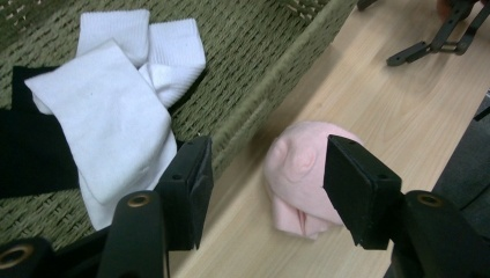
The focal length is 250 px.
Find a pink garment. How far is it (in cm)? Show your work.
Location: (305, 214)
Endpoints: (294, 233), (319, 121)
Apparent size = sqrt((319 - 294)^2 + (233 - 121)^2) = 115 px
Physical size: about 10.4 cm
Depth = focal length * physical size / apparent size = 250 * 10.4 / 115 = 22.6 cm
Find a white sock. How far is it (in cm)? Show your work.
Location: (96, 93)
Endpoints: (72, 150), (161, 107)
Apparent size = sqrt((161 - 72)^2 + (150 - 107)^2) = 99 px
Physical size: about 7.8 cm
Depth = focal length * physical size / apparent size = 250 * 7.8 / 99 = 19.7 cm
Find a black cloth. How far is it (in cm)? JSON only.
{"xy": [38, 167], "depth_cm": 21.1}
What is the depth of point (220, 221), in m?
0.235
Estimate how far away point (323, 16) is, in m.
0.159
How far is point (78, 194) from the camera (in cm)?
22.0
